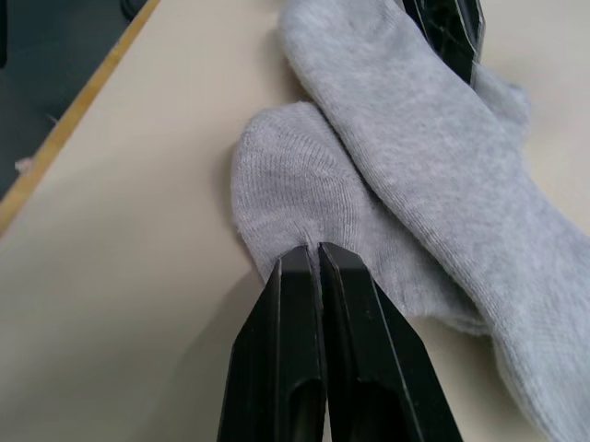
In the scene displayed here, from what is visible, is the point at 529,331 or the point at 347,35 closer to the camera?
the point at 529,331

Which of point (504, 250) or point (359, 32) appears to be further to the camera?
point (359, 32)

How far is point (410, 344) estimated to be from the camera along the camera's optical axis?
2.53 inches

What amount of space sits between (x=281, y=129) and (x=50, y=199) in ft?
0.230

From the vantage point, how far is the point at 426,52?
141mm

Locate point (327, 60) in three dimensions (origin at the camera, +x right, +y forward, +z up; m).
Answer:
(0.011, 0.125, 0.055)

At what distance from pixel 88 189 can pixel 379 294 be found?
90mm

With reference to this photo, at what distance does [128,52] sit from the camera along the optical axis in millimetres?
136

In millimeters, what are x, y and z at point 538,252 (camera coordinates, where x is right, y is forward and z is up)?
(72, 107, -10)

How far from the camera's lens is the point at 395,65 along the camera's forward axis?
0.439 feet

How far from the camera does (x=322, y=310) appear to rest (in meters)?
0.076

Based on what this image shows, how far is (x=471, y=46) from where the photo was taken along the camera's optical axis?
0.487ft

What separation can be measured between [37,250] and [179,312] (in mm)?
42

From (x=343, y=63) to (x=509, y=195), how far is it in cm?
7.1

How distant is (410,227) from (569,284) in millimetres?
54

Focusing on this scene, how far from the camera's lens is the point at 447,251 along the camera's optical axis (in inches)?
3.75

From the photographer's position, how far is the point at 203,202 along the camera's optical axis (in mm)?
114

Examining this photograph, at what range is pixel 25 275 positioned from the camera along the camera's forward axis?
94 millimetres

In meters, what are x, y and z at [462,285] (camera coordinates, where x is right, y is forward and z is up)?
(0.043, 0.093, -0.017)

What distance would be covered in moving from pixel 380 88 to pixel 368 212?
1.90 inches
